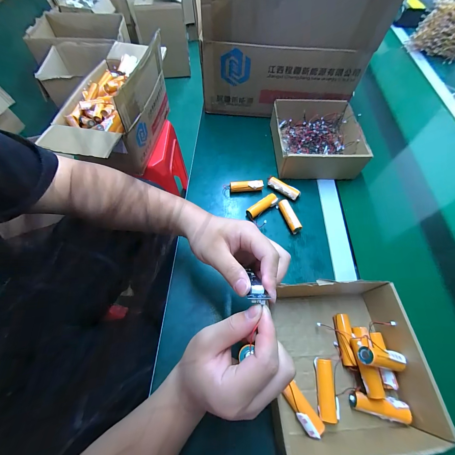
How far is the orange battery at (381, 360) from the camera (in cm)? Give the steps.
Edge pixels: (356, 352), (407, 363)
True size ~ 6.9 cm
Size in the image = sqrt((407 - 356)**2 + (363 - 352)**2) = 52 px
Focal length ~ 220 px
Distance = focal length * true size / size in the image = 220 * 6.9 / 52 = 29.2 cm
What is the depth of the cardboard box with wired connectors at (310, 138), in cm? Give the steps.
Edge pixels: (273, 148), (370, 148)
True size ~ 23.3 cm
Size in the image = 370 - 273 = 97 px
Distance = focal length * true size / size in the image = 220 * 23.3 / 97 = 52.8 cm
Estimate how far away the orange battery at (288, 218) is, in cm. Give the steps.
Edge pixels: (281, 200), (298, 232)
True size ~ 7.4 cm
Size in the image = sqrt((298 - 281)**2 + (232 - 200)**2) = 36 px
Distance = focal length * true size / size in the image = 220 * 7.4 / 36 = 45.2 cm
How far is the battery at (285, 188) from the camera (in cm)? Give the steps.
Edge pixels: (268, 179), (298, 196)
True size ~ 7.6 cm
Size in the image = sqrt((298 - 268)**2 + (196 - 179)**2) = 34 px
Distance = focal length * true size / size in the image = 220 * 7.6 / 34 = 49.2 cm
